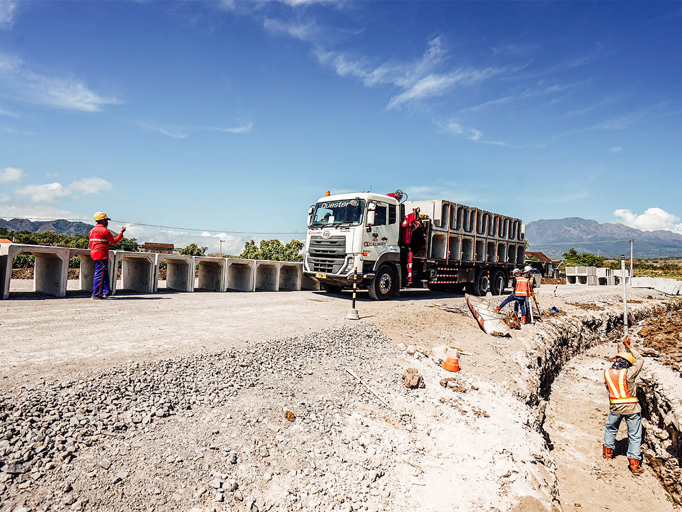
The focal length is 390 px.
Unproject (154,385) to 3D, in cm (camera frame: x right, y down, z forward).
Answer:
(-201, 140, 422)

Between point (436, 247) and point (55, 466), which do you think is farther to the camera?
point (436, 247)

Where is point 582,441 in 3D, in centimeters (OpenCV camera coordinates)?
(445, 342, 722)

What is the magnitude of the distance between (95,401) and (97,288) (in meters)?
7.04

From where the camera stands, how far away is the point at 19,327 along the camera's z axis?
6.02 metres

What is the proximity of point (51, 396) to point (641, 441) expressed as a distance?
832cm

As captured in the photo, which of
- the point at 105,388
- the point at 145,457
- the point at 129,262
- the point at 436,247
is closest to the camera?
the point at 145,457

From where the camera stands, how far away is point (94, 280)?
1034 centimetres

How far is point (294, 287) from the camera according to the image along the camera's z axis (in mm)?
15664

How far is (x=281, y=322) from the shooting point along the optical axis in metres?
7.91

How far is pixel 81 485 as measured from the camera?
288cm

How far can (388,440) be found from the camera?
445cm

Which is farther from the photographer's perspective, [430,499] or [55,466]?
[430,499]

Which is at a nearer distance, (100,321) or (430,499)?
(430,499)

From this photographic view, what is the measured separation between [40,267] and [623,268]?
14.1m

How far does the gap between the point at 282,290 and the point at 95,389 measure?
37.7 ft

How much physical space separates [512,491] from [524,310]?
7804mm

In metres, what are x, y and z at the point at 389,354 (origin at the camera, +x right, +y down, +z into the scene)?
(0.84, 1.72, 6.88)

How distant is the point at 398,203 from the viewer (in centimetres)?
1304

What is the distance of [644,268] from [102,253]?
3480 inches

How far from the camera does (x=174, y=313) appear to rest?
27.0ft

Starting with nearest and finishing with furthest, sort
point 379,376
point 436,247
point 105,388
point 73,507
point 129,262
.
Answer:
point 73,507 < point 105,388 < point 379,376 < point 129,262 < point 436,247

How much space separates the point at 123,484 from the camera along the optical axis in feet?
9.81
